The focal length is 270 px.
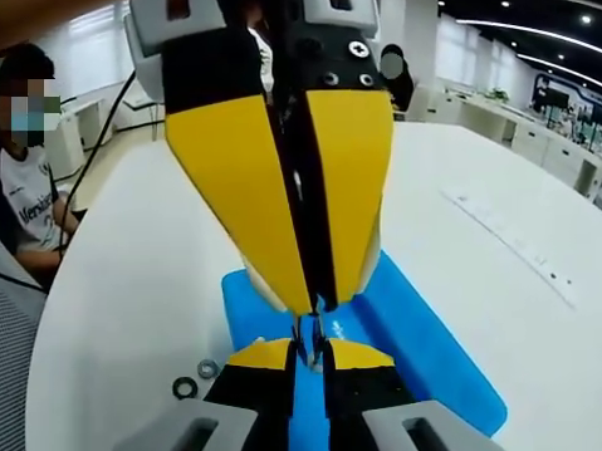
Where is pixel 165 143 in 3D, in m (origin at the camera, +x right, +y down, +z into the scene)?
(-0.341, -0.202, 0.582)

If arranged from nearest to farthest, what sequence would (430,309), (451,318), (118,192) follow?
(430,309)
(451,318)
(118,192)

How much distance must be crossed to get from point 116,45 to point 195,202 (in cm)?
453.4

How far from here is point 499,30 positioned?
124.32 inches

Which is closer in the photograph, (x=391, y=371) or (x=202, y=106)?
(x=202, y=106)

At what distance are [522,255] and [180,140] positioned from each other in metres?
0.385

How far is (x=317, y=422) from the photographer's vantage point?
0.436 ft

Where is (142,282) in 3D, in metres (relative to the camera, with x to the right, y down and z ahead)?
(-0.158, 0.057, 0.227)

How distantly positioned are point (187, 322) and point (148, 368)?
54mm

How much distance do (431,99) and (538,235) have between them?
3.870 m

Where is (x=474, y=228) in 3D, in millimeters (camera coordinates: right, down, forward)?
(240, 4, 313)

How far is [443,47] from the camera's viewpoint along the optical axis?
11.077ft

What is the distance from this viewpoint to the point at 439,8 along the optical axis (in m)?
2.991

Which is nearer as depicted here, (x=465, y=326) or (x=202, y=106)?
(x=202, y=106)

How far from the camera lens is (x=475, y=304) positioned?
208 mm

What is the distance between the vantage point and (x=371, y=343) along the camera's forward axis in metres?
0.183

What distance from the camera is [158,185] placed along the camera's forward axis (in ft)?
1.291

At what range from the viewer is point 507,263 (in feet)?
0.830

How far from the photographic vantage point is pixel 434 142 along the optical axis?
0.639 meters

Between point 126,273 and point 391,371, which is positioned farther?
point 126,273

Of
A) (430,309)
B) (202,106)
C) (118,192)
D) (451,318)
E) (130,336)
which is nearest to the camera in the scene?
(202,106)

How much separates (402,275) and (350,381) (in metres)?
0.115

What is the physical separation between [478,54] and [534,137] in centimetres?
354.2
